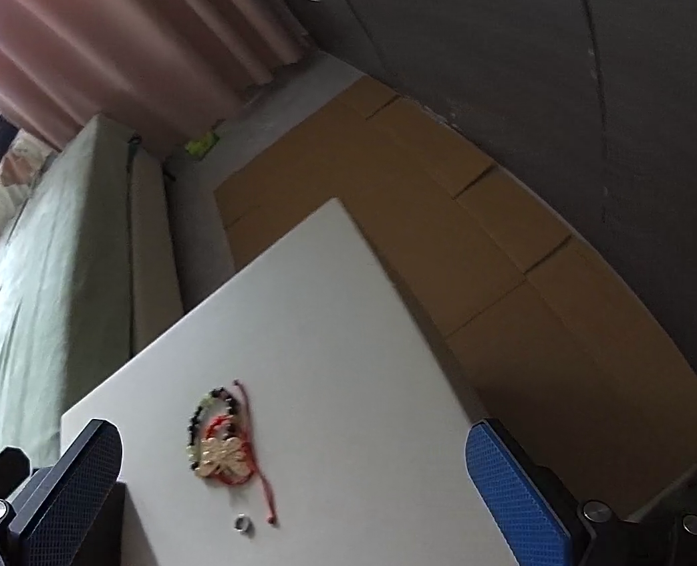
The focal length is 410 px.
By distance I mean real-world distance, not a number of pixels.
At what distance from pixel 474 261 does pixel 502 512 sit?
71.0cm

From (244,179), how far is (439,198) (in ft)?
2.301

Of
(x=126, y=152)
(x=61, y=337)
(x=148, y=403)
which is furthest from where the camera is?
(x=126, y=152)

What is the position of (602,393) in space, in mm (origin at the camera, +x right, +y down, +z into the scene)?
(400, 160, 535)

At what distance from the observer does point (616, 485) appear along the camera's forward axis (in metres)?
0.457

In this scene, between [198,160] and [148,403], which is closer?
[148,403]

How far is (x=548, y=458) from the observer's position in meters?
0.533

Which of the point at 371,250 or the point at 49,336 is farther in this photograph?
the point at 49,336

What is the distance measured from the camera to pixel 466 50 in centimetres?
60.4

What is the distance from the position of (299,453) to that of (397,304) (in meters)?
0.118

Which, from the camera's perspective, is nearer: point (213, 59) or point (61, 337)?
point (61, 337)

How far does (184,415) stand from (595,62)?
55.5cm

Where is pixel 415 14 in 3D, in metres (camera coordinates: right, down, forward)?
(0.142, -0.501, 0.648)

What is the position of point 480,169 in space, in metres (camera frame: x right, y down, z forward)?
(0.295, -0.249, 0.854)

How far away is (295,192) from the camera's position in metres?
1.130

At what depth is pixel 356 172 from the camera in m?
1.042

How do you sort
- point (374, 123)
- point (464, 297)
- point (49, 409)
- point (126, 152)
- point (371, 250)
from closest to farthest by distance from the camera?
1. point (371, 250)
2. point (49, 409)
3. point (464, 297)
4. point (374, 123)
5. point (126, 152)

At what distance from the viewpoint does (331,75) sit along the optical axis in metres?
1.368

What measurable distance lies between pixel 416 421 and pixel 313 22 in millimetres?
1467

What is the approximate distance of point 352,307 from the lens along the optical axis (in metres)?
0.290

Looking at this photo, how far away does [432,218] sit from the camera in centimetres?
85.5

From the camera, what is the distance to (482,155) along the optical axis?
0.868m

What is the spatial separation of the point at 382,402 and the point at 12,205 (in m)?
1.919
